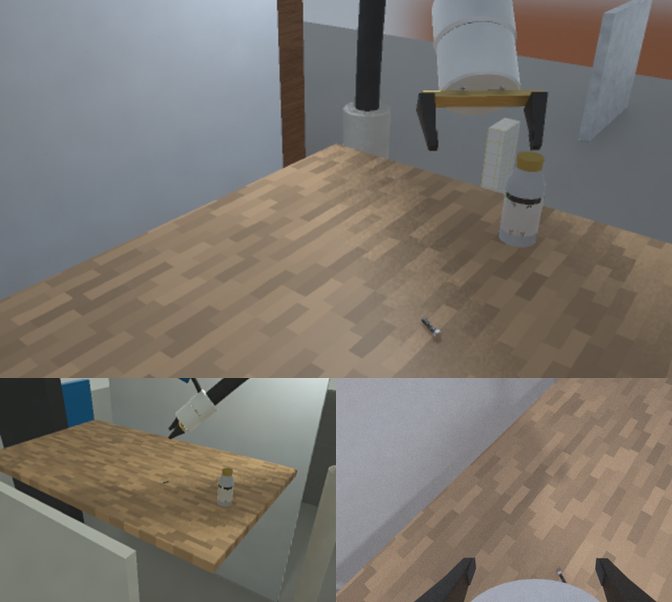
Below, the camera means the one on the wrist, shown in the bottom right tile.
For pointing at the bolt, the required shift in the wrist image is down.
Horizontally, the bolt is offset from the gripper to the right.
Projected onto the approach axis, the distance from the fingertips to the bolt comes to thirteen centimetres.
